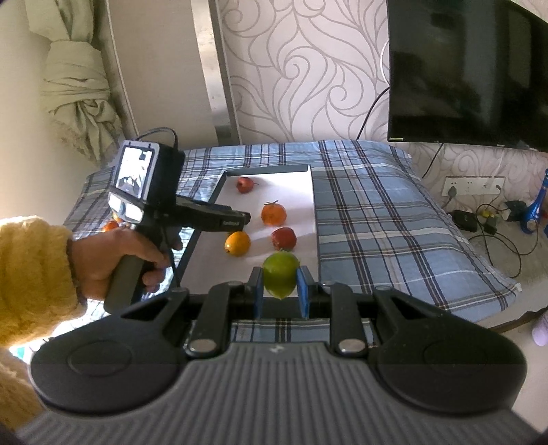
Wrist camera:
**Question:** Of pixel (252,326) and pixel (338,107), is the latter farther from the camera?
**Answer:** Yes

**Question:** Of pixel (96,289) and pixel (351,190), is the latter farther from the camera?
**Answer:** Yes

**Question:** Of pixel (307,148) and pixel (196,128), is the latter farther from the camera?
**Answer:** Yes

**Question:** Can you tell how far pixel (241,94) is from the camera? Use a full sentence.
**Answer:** Along the camera's viewing axis, pixel (241,94) is 71.3 centimetres out.

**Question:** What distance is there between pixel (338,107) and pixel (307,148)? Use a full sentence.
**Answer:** Measured in 3D, the distance from pixel (338,107) to pixel (307,148) is 20.8 centimetres.

